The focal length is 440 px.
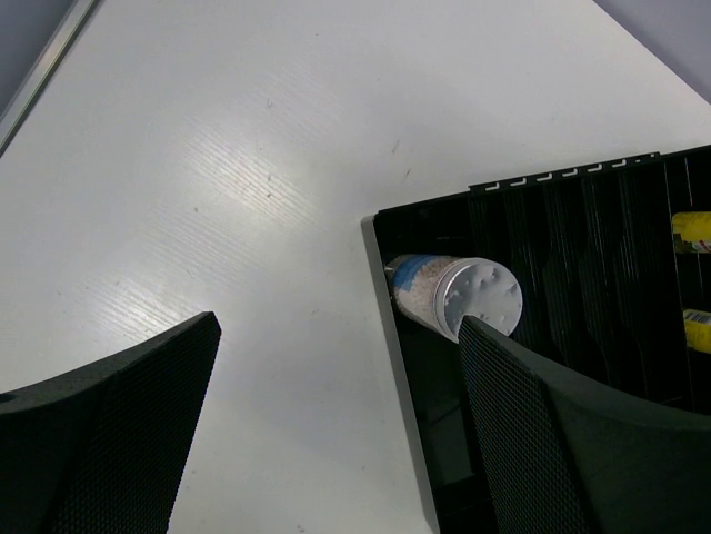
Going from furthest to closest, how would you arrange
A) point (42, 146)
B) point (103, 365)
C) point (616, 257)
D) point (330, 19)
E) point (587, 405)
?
point (616, 257) → point (330, 19) → point (42, 146) → point (103, 365) → point (587, 405)

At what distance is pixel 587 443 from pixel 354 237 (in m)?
0.35

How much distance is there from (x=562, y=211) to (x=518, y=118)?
4.14 inches

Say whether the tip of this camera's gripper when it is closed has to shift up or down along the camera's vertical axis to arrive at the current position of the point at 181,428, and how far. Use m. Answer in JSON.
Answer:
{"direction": "down", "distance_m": 0.027}

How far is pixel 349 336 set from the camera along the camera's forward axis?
1.367ft

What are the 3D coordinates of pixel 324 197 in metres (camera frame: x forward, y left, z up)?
(0.404, 0.027, 0.067)

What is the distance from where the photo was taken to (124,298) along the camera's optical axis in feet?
1.24

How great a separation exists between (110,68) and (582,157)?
1.505 feet

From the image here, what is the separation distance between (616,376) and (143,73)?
21.73 inches

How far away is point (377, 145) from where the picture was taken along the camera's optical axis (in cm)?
41.1

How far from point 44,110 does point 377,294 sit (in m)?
0.33

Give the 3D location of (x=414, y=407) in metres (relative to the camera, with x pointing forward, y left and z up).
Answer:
(0.435, -0.061, -0.138)

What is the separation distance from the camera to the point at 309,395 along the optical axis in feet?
1.35

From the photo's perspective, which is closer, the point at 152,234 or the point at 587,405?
the point at 587,405

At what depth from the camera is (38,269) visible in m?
0.36

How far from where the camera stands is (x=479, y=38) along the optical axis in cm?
42.4

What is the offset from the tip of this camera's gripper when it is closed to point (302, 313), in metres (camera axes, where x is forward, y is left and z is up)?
(0.258, 0.042, -0.023)

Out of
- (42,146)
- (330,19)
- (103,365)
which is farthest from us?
(330,19)

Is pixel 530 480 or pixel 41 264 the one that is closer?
pixel 530 480

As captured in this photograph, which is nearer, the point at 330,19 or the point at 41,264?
the point at 41,264

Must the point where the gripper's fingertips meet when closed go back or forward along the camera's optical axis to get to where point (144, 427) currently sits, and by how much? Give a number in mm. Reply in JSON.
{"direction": "back", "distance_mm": 50}

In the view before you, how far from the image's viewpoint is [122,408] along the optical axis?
3.57 inches

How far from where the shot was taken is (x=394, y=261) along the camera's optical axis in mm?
397

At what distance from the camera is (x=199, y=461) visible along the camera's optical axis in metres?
0.40

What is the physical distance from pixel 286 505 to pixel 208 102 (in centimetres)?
38.0

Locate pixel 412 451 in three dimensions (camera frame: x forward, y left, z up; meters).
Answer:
(0.436, -0.059, -0.182)

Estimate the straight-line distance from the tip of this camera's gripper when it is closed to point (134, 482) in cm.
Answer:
7.5
